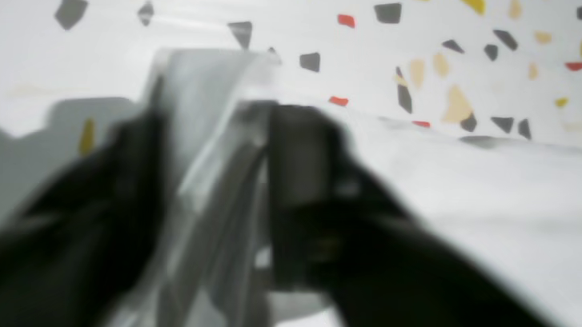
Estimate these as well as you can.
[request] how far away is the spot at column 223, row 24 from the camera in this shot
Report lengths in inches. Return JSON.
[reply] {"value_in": 5}
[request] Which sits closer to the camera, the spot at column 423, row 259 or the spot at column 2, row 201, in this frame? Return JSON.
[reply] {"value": "spot at column 423, row 259"}
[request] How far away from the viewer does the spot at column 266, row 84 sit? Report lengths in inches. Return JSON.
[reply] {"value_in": 5}
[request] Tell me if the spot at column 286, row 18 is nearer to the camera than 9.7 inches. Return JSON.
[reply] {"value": true}
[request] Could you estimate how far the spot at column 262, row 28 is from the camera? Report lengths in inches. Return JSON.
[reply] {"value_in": 6}
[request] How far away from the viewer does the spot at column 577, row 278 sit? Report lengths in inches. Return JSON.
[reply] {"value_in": 7}
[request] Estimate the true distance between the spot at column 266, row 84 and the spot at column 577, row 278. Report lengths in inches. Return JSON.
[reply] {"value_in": 6}
